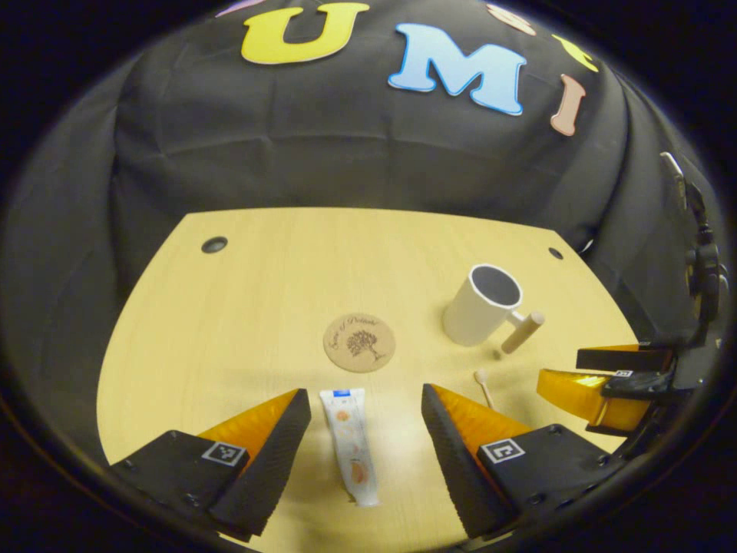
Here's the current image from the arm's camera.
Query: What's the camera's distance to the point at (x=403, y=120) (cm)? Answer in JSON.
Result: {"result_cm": 45.4}
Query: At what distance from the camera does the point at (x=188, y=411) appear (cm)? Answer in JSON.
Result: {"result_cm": 17.7}
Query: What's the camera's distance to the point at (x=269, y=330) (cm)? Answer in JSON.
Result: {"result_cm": 28.8}
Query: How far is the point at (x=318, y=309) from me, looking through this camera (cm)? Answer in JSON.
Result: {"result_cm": 32.6}
